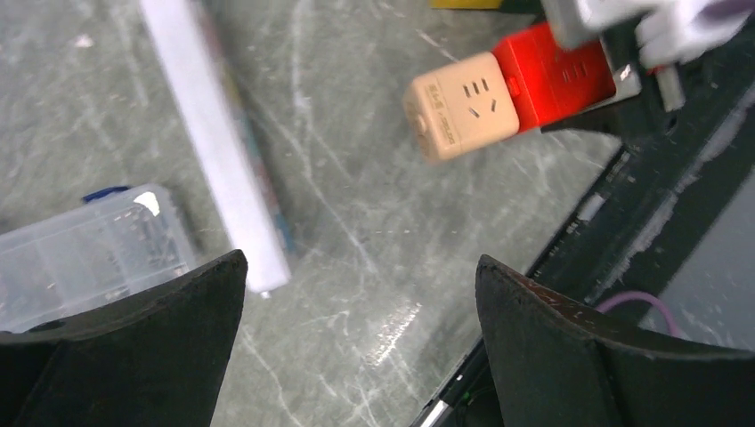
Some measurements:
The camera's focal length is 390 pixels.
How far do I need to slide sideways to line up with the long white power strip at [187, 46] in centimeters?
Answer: 12.0 cm to the left
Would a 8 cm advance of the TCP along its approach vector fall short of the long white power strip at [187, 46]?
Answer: Yep
